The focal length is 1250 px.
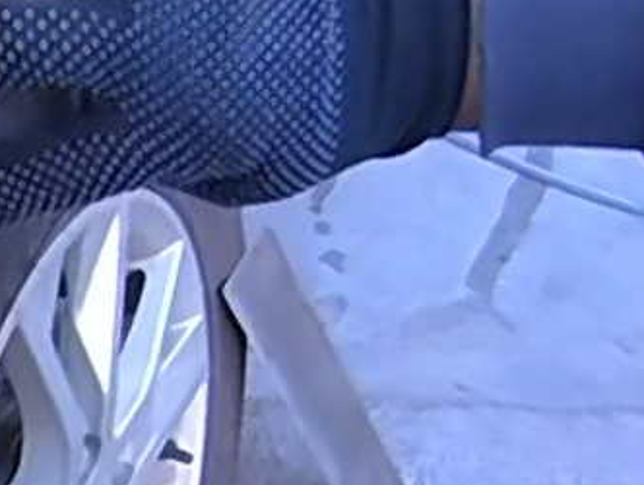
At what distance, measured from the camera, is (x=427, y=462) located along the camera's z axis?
122.2 centimetres

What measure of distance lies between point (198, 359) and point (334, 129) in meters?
0.606

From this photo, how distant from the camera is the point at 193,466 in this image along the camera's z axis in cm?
97.5

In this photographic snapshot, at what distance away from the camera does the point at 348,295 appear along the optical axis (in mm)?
1398

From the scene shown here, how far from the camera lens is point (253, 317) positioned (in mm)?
970

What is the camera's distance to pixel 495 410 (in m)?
1.271

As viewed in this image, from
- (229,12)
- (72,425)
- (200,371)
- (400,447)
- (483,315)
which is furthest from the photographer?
(483,315)

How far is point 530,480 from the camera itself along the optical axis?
1198mm

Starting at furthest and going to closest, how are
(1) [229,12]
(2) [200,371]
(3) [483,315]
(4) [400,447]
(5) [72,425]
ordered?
(3) [483,315]
(4) [400,447]
(2) [200,371]
(5) [72,425]
(1) [229,12]

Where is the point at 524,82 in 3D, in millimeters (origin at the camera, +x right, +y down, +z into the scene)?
(61, -48, 374)

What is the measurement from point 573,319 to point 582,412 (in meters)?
0.146

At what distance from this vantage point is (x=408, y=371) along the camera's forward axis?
1.317m

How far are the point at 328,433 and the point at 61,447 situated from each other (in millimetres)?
361

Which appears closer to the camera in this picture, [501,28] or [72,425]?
[501,28]

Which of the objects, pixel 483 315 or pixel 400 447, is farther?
pixel 483 315

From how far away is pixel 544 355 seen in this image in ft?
4.444

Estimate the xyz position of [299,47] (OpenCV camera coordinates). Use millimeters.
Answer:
(-6, -56, 365)

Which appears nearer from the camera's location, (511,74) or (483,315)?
(511,74)

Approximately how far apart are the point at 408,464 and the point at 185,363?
35.0 cm

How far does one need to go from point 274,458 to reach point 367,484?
0.174 metres

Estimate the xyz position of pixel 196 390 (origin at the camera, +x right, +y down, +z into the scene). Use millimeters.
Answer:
(-96, 115, 968)

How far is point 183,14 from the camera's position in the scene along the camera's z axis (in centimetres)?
35.6

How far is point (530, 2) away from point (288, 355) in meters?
0.662
